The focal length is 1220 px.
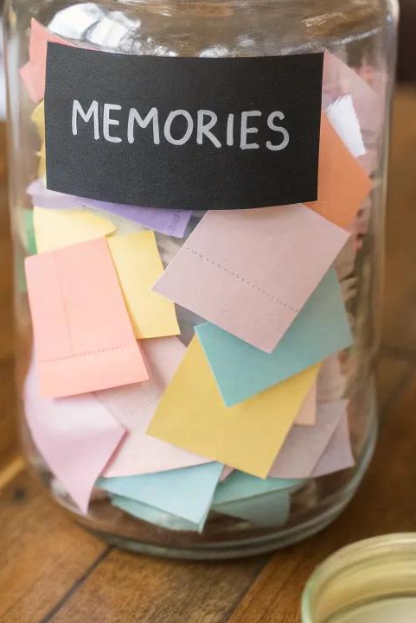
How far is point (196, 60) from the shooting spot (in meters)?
0.48

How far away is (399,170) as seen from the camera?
1.06 meters

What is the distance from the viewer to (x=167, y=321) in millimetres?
508

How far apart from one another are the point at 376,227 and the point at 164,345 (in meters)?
0.12

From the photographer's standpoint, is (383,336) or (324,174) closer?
(324,174)

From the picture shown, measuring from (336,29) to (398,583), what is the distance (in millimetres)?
226

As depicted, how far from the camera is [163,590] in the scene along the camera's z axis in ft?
1.76

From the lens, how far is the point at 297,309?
0.51 m

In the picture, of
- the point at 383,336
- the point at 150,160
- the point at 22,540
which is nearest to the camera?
the point at 150,160

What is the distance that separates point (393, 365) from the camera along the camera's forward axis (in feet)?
2.44

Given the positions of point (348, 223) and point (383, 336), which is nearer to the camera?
point (348, 223)

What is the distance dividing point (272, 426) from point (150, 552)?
0.09 m

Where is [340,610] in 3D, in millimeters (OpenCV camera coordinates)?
(50, 113, 476)

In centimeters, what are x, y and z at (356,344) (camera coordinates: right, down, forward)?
(7, 1, 56)

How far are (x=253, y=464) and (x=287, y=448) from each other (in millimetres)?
19

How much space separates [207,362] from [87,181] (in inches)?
3.6

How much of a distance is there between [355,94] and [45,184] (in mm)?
138

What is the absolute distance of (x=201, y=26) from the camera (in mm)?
493

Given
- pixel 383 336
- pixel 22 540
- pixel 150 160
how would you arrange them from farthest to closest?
pixel 383 336
pixel 22 540
pixel 150 160

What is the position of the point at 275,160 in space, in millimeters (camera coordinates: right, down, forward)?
(27, -60, 484)

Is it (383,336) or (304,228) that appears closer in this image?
(304,228)

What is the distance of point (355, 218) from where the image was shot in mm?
524

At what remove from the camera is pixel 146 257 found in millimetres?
502
